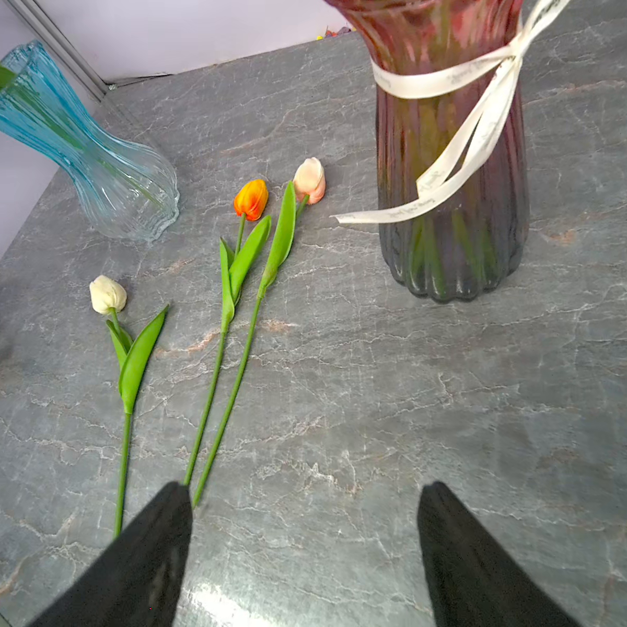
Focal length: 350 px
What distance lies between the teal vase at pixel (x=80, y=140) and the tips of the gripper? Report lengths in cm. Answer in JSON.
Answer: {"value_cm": 40.1}
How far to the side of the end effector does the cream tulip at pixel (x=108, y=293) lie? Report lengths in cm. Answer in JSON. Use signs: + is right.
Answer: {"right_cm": -22.1}
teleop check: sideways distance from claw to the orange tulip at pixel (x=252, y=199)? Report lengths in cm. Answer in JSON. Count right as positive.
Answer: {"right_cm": -5.5}
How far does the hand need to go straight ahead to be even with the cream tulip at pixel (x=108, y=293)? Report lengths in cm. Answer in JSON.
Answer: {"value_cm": 29.6}
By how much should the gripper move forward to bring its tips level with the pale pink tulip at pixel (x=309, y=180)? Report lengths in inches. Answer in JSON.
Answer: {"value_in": 12.2}
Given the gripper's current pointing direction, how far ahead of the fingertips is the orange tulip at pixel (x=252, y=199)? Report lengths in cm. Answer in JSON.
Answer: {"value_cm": 32.4}
